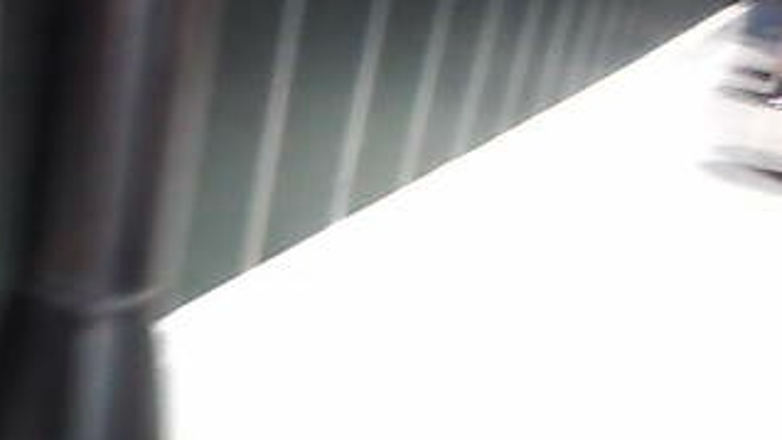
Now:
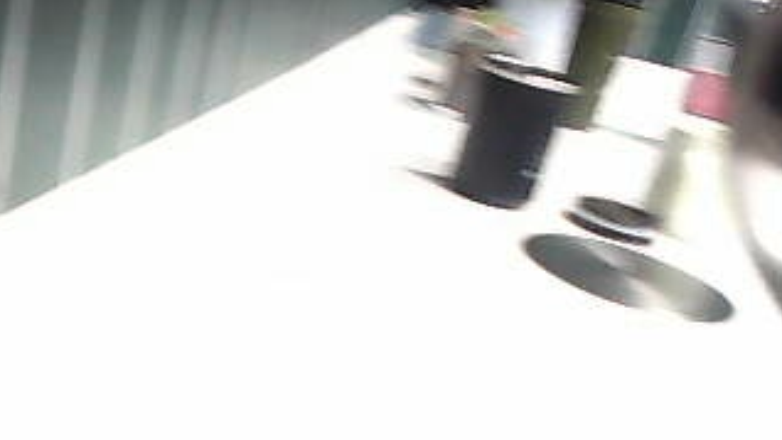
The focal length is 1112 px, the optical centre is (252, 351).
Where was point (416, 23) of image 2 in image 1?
[752, 12]
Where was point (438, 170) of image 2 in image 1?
[780, 167]
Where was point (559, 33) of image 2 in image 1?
out of view
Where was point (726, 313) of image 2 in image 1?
out of view
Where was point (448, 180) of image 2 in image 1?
out of view
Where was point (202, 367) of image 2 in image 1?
[536, 368]
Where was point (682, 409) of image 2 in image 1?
out of view
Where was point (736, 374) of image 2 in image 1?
out of view
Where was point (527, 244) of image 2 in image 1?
out of view
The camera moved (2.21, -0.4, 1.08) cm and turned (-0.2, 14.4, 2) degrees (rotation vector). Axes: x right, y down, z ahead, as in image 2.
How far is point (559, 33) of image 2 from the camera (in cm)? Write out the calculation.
Same point in image 1: out of view, so can't triangulate
Depth ~ 157.9 cm
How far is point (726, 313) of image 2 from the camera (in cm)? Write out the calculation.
Same point in image 1: out of view, so can't triangulate
Depth ~ 80.3 cm
